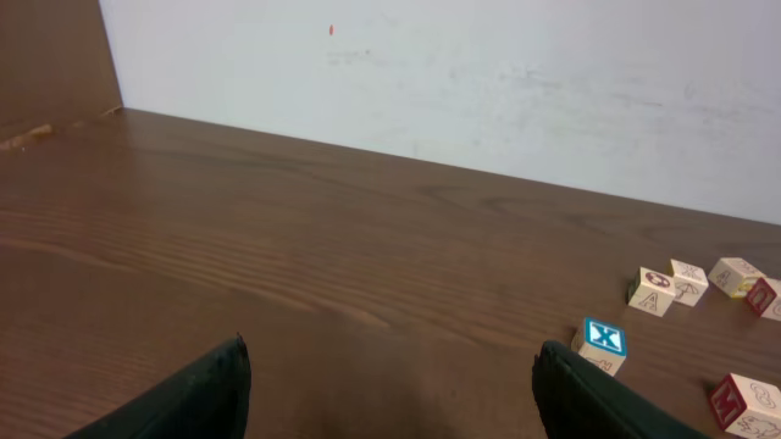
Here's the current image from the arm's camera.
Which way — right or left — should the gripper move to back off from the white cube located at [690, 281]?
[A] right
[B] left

B

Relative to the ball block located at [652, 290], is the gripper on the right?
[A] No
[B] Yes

A

